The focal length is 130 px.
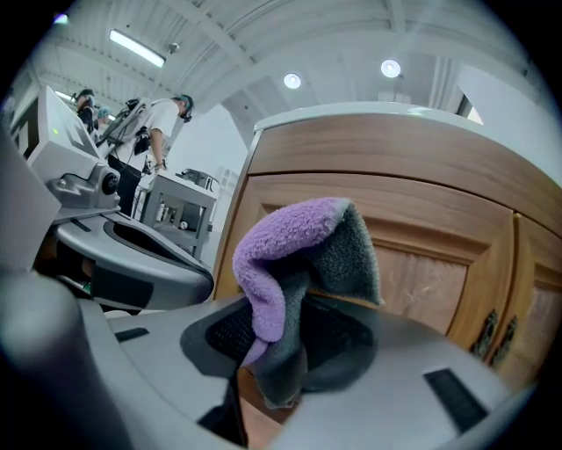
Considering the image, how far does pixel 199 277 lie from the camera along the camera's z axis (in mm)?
79

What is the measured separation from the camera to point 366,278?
6.7 cm

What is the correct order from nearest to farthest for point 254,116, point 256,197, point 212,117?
point 256,197, point 212,117, point 254,116

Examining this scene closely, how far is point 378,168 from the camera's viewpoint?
0.082 metres

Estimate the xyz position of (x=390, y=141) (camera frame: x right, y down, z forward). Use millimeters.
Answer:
(90, -71, 78)

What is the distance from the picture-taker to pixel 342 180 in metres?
0.096

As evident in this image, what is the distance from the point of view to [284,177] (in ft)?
0.409

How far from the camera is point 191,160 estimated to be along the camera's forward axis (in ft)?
8.014

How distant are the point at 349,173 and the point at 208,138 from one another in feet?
12.638

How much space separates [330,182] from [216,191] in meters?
2.651

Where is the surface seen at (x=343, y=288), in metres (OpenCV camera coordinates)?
(0.043, 0.042, 0.081)

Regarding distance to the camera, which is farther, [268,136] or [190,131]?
[190,131]

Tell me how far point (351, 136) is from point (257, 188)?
0.106 m

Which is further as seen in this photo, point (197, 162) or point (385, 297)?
point (197, 162)

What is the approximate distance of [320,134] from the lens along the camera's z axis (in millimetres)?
113

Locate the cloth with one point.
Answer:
[299, 255]

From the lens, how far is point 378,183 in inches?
3.20

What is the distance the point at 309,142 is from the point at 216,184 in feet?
8.572
